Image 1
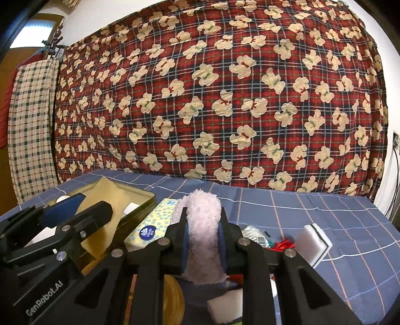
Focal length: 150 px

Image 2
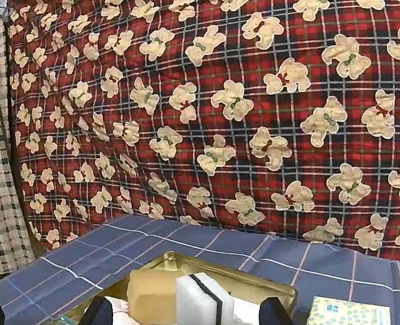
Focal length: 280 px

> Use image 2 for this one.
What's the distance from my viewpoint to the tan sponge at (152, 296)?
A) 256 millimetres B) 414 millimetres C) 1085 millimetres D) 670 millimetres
A
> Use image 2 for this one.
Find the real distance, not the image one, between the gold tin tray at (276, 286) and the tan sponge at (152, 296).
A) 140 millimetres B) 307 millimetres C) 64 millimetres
A
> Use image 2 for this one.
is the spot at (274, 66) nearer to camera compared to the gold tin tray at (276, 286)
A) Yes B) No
B
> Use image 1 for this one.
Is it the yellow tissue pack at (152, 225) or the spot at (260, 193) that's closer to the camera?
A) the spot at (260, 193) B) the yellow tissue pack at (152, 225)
B
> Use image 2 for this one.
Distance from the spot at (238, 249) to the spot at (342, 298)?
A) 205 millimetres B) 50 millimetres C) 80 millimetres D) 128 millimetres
A
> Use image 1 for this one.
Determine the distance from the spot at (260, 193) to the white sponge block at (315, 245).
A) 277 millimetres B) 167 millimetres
A
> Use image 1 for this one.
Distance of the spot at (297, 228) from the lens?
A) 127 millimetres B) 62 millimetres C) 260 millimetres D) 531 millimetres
C
